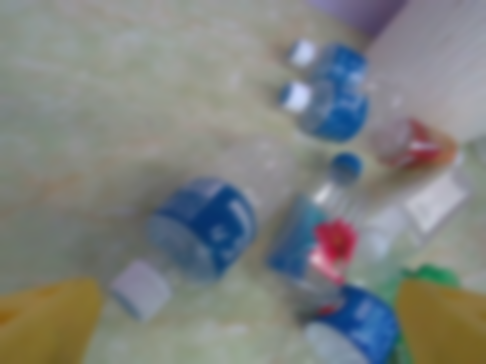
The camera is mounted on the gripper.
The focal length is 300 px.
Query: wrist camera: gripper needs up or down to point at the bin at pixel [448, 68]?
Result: Up
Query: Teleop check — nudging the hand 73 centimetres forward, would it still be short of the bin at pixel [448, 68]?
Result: Nope
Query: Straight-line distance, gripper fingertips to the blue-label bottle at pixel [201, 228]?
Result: 8.3 centimetres
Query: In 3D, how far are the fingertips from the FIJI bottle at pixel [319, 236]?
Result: 14.1 centimetres
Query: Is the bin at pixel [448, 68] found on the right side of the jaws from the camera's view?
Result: Yep
